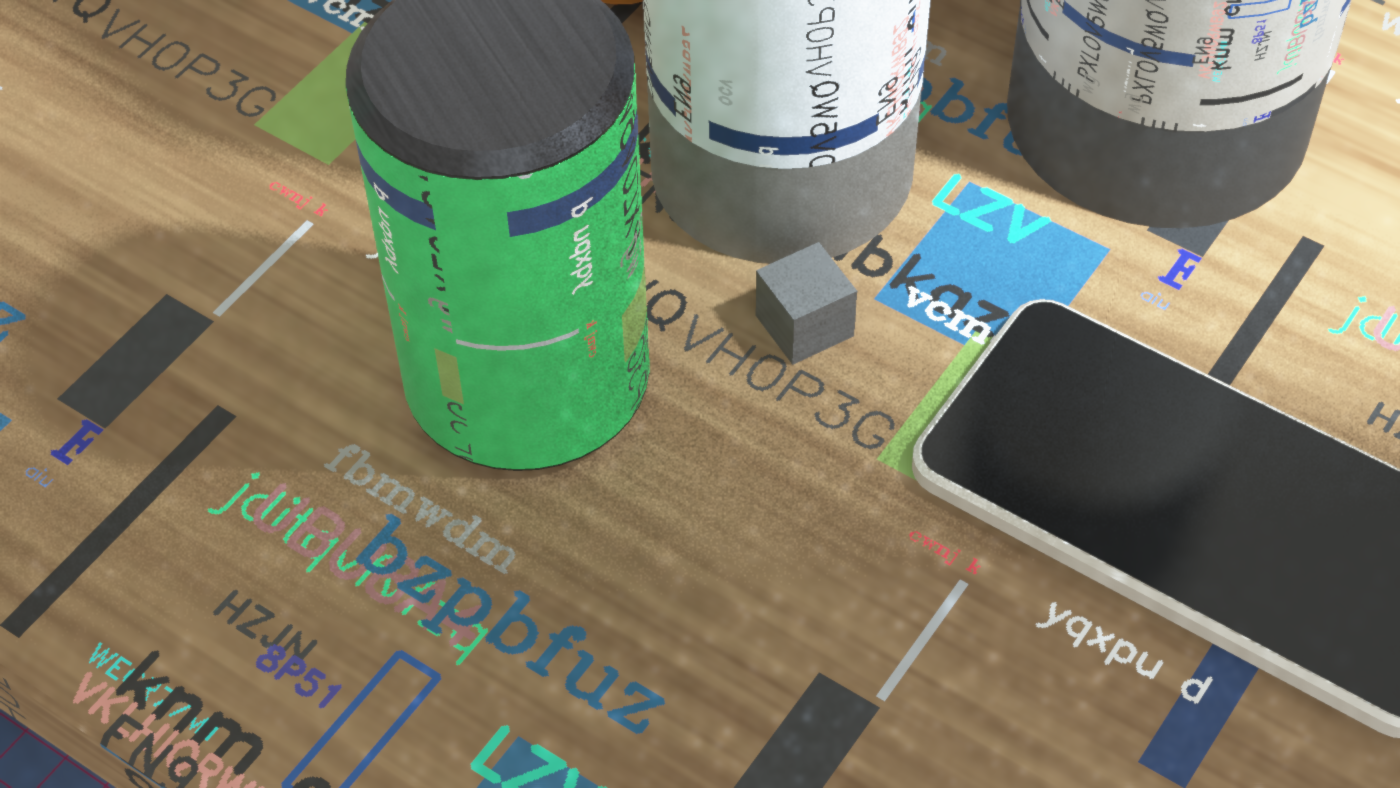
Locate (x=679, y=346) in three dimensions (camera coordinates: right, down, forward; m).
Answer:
(-0.006, -0.013, 0.628)

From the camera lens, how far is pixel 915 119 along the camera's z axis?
63.4 centimetres

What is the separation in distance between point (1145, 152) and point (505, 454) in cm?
19.2

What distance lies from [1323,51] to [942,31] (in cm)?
12.6

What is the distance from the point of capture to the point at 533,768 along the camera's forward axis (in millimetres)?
553

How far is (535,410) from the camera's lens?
0.58 metres

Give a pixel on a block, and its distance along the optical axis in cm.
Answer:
(805, 303), 61.1 cm

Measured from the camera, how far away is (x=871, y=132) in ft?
2.01

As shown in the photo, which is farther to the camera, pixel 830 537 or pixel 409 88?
pixel 830 537

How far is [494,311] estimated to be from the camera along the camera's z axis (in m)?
0.55

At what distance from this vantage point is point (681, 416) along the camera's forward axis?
2.015 feet

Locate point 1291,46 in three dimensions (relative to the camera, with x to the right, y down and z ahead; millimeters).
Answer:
(154, -90, 600)

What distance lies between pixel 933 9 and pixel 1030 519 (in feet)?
0.63

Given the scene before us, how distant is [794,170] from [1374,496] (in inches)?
6.74

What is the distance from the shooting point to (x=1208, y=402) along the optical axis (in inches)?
23.80

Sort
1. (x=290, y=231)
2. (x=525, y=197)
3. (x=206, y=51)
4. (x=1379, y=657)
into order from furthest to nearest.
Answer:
1. (x=206, y=51)
2. (x=290, y=231)
3. (x=1379, y=657)
4. (x=525, y=197)

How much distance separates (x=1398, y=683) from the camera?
1.819 feet

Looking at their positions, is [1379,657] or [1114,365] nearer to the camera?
[1379,657]
